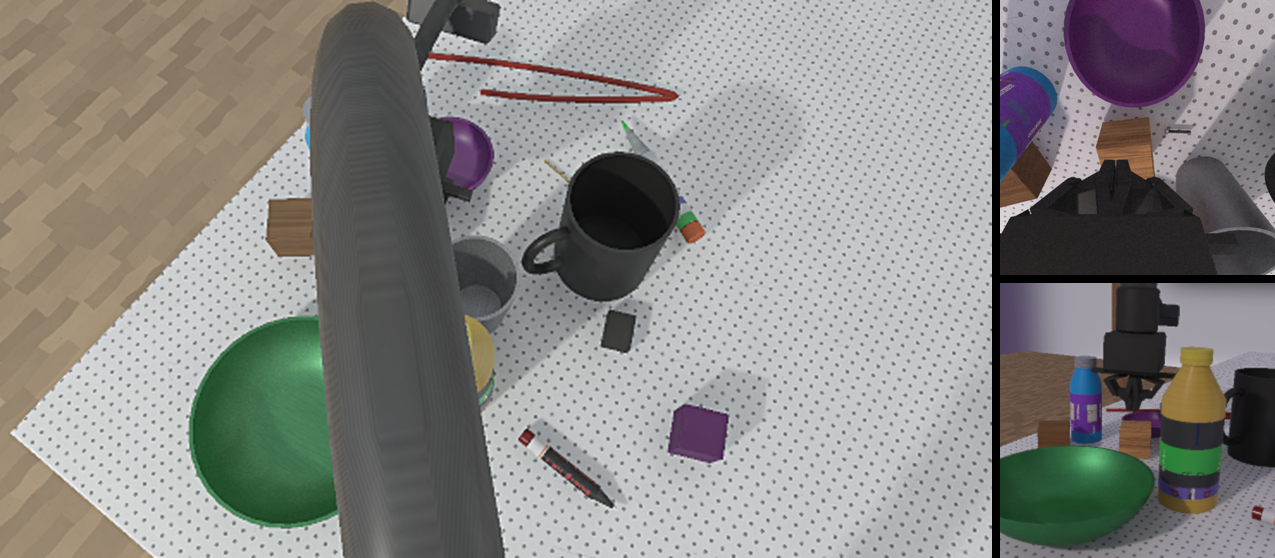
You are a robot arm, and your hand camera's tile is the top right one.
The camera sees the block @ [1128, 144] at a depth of 14.9 centimeters.
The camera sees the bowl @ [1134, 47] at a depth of 14.7 centimeters.
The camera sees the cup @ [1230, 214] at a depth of 13.8 centimeters.
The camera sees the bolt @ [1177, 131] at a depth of 18.5 centimeters.
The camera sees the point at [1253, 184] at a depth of 22.2 centimeters.
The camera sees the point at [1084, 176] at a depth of 21.7 centimeters.
